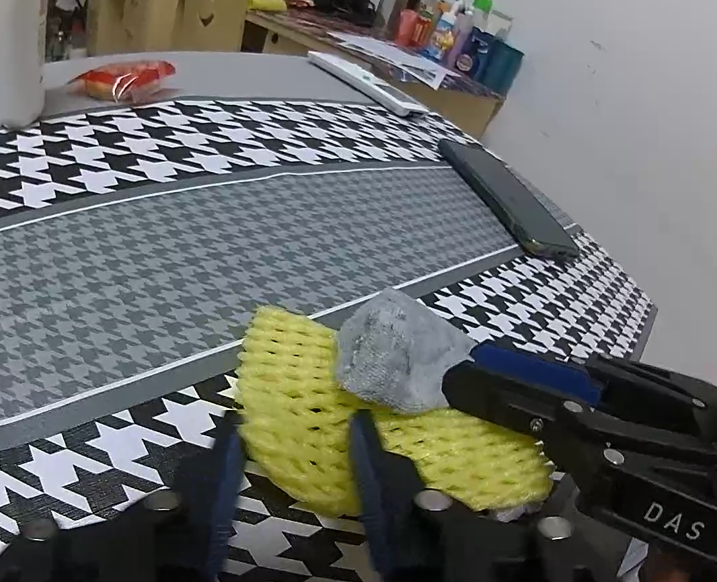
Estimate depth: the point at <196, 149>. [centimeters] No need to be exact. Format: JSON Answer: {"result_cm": 24}
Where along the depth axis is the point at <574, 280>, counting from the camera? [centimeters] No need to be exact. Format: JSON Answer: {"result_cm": 31}
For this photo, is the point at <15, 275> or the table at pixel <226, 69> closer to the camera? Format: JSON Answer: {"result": "point at <15, 275>"}
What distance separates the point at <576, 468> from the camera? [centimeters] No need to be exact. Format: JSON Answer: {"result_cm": 10}
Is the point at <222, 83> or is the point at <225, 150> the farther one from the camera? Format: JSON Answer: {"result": "point at <222, 83>"}
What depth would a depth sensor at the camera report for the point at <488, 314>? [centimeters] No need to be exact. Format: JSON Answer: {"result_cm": 22}
